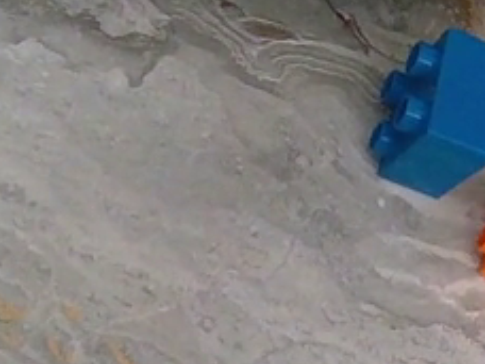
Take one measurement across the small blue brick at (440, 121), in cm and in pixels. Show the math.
Real size ≈ 4.4 cm
Endpoints: (423, 195), (461, 31)
Size in pixels = √((461 − 423)² + (195 − 31)²) = 168 px
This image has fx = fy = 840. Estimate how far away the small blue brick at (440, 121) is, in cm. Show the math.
Distance from the camera = focal length × real size ÷ size in pixels = 840 × 4.4 ÷ 168 = 22.0 cm
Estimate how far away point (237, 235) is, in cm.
21.5
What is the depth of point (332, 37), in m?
0.24
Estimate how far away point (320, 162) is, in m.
0.23
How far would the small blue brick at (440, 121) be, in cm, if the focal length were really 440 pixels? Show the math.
Distance from the camera = focal length × real size ÷ size in pixels = 440 × 4.4 ÷ 168 = 11.5 cm
